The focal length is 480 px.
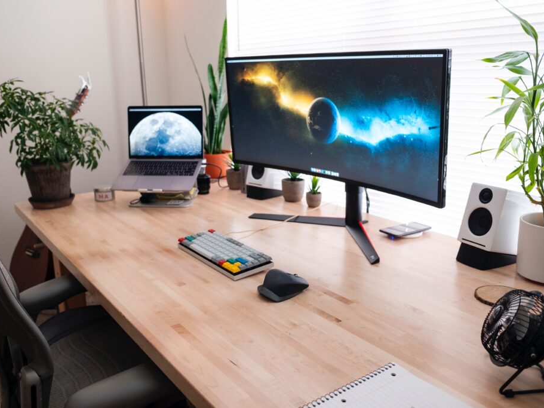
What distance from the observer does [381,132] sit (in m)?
1.33

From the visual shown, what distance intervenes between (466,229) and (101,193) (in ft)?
4.69

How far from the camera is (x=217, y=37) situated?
2603 millimetres

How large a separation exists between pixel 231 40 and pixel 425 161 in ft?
5.36

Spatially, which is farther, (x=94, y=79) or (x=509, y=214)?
(x=94, y=79)

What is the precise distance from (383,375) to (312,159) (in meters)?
0.89

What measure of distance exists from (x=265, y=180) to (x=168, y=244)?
0.62 meters

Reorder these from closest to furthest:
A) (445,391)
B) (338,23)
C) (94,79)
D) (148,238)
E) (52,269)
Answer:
1. (445,391)
2. (148,238)
3. (338,23)
4. (52,269)
5. (94,79)

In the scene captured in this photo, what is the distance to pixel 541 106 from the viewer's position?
3.67 ft

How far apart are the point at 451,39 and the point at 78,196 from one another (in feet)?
5.28

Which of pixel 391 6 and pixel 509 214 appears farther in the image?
pixel 391 6

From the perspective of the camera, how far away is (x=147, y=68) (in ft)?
9.72

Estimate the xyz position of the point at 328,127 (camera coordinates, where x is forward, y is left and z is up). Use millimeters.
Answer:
(1496, -173, 236)

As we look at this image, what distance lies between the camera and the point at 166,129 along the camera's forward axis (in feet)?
6.87

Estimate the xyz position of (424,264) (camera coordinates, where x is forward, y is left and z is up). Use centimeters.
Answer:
(130, -41, -16)

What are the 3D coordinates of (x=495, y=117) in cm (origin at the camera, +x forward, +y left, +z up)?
(149, -68, 26)

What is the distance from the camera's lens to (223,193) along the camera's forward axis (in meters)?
2.12

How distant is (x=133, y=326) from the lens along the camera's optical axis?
1.00m

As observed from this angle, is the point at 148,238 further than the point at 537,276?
Yes

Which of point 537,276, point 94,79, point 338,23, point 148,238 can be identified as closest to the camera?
point 537,276

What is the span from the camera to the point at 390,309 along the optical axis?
1.05 meters

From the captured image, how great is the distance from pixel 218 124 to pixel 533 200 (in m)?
1.49

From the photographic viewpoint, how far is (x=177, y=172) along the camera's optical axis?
203 centimetres
